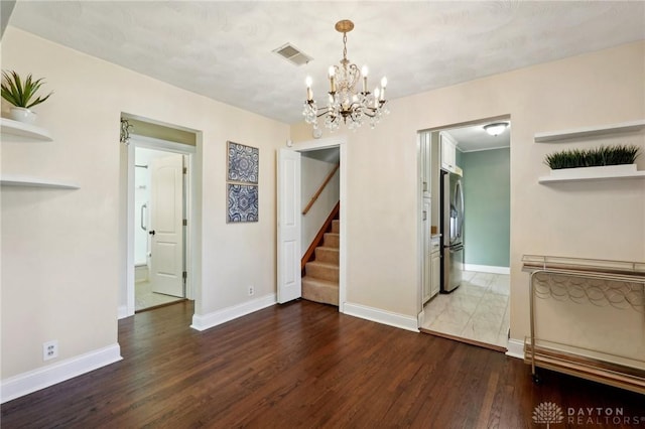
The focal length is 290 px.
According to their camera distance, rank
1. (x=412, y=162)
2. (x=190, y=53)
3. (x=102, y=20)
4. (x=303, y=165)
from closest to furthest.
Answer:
(x=102, y=20) < (x=190, y=53) < (x=412, y=162) < (x=303, y=165)

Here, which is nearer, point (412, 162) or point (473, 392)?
point (473, 392)

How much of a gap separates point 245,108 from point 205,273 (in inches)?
79.9

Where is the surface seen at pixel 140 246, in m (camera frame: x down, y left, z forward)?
(0.64, 3.68, 5.88)

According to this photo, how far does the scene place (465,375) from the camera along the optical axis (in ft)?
7.47

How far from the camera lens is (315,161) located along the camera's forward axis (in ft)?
16.3

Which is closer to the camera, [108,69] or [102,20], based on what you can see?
[102,20]

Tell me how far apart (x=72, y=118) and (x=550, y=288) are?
4130 millimetres

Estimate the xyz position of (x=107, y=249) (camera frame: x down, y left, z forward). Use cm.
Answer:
(30, 183, 247)

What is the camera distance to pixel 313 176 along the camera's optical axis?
4.93 m

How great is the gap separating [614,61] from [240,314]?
426cm

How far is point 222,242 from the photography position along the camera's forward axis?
342 centimetres

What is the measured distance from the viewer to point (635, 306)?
217 cm

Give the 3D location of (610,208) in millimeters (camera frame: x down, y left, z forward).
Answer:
(-42, -2205, 2227)

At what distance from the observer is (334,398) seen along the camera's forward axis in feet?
6.57

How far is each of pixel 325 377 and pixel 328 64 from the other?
255 cm

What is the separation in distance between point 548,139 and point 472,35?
1086 millimetres

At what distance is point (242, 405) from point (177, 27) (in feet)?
8.55

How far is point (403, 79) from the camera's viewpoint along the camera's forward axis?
2770mm

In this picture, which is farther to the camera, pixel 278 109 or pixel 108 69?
pixel 278 109

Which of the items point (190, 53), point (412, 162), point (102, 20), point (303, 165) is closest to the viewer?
point (102, 20)

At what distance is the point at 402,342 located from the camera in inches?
112

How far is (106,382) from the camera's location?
7.17 feet
